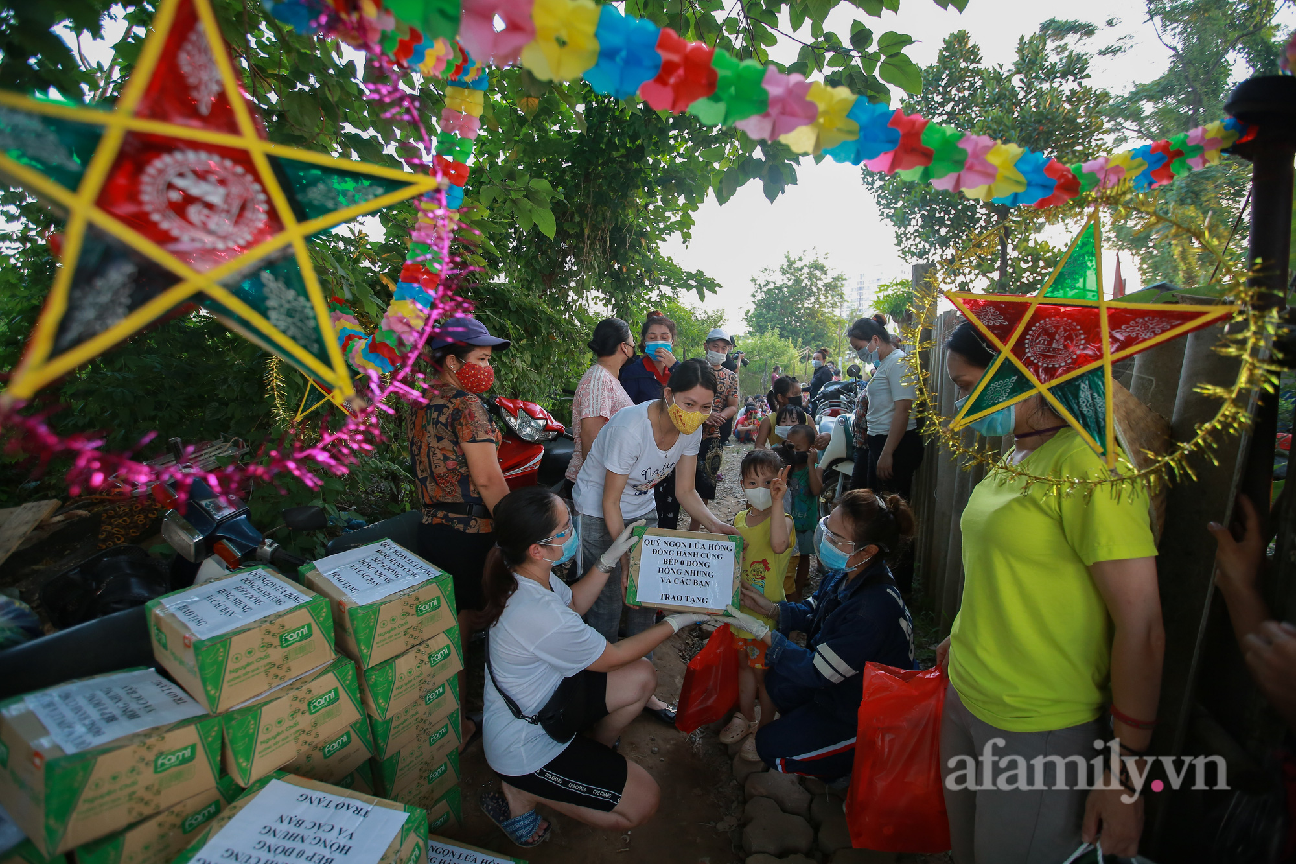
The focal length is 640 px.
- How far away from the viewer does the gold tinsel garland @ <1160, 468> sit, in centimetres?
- about 107.2 centimetres
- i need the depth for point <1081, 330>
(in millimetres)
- about 1059 millimetres
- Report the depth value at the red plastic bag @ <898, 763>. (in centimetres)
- about 146.0 centimetres
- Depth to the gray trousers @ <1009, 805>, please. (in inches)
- about 46.2 inches
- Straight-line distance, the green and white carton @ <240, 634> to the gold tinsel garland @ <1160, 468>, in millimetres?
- about 1649 millimetres
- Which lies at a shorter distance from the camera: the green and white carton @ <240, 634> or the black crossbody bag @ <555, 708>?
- the green and white carton
